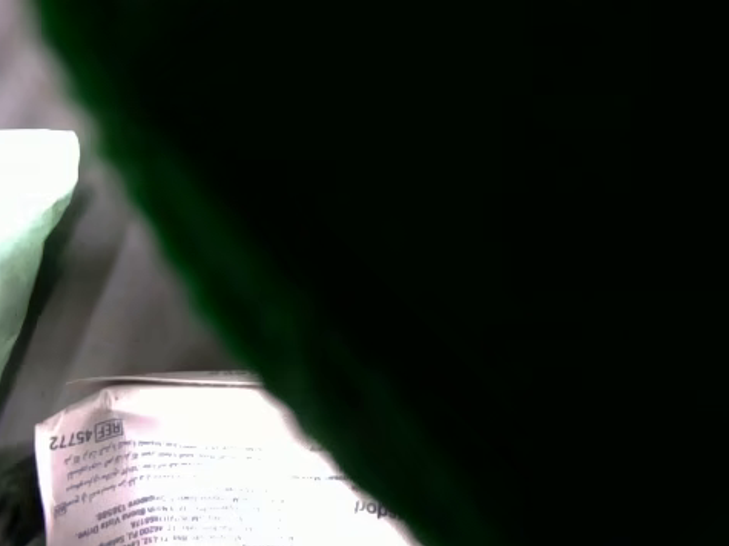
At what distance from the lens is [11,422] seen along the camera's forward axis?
0.309 feet

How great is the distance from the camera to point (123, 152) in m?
0.090

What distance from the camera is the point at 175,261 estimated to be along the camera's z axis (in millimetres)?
94

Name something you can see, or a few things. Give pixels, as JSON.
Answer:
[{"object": "white printed packet", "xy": [166, 467]}]

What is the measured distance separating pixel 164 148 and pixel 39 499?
0.195 feet

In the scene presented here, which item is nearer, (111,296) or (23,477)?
(23,477)

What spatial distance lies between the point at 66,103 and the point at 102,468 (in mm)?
68

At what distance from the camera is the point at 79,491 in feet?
0.246

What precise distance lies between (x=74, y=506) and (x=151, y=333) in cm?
3.2

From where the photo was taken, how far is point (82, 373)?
0.095 m

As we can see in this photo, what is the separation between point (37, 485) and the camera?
6.7 cm

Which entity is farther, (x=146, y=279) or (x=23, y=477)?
(x=146, y=279)

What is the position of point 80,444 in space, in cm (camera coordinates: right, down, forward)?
(-4.6, 2.8, 7.7)

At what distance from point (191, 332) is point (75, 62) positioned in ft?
0.184

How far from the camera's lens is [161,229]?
0.303 feet

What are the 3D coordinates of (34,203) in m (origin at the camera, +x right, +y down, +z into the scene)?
(-0.055, -0.012, 0.079)

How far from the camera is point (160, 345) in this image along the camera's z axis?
95mm
